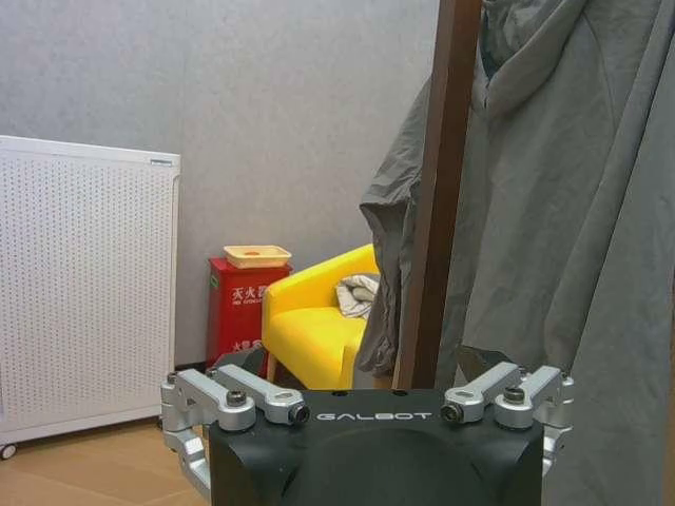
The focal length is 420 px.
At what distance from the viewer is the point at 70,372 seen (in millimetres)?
1478

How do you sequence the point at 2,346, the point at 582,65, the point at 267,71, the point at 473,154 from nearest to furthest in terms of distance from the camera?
1. the point at 582,65
2. the point at 473,154
3. the point at 2,346
4. the point at 267,71

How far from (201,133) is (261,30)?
0.547m

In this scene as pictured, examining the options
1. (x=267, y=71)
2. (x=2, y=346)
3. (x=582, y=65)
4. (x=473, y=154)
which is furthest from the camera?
(x=267, y=71)

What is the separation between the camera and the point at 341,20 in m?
2.067

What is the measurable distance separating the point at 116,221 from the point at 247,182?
2.281 feet

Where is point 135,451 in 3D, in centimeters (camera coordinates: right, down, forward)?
(-75.5, 71.2, 152.5)

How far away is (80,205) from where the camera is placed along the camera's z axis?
4.532 ft

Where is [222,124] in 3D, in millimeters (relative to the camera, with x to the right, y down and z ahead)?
(-536, -613, 1890)

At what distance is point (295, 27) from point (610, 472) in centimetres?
210.8

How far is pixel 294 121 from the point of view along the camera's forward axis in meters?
2.064

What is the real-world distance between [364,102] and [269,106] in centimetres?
54.7

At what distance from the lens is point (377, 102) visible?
227.8 cm

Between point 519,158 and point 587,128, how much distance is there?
0.221 feet

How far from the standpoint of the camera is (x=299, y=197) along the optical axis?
216.5 centimetres

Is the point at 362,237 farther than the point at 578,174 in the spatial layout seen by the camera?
Yes

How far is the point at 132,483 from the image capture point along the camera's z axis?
137.5 centimetres

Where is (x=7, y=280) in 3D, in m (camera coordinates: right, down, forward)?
(-1.064, 0.069, 1.321)

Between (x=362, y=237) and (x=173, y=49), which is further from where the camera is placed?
(x=362, y=237)

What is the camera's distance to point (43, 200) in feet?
4.342

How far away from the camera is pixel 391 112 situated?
2.341m

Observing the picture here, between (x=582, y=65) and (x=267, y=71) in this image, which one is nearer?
(x=582, y=65)

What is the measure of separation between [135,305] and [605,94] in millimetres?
1585
